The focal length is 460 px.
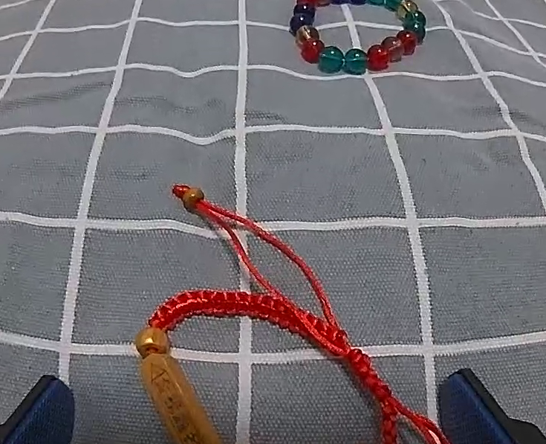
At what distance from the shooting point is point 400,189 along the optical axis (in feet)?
0.448

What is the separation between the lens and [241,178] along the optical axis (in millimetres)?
139

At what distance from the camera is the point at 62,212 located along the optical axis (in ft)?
0.419

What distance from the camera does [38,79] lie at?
0.162 meters

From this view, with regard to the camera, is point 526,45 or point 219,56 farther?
point 526,45

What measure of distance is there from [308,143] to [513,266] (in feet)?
0.246

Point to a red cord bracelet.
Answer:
[296, 423]

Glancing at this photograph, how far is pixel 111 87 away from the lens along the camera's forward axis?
16.0 cm

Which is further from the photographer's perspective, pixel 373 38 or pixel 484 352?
pixel 373 38

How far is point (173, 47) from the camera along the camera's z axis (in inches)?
6.96

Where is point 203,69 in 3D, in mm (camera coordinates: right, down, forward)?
(-26, -59, 169)

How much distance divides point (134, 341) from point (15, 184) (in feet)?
0.223

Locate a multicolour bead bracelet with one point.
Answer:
(359, 29)

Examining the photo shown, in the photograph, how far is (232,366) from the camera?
4.33 inches

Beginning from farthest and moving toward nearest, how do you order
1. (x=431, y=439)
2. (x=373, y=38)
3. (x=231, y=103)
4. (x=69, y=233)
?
(x=373, y=38), (x=231, y=103), (x=69, y=233), (x=431, y=439)

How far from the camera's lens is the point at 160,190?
5.33 inches

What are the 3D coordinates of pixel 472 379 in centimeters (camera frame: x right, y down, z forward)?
(4.7, 3.6, 9.6)

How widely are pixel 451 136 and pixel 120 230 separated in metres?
0.113
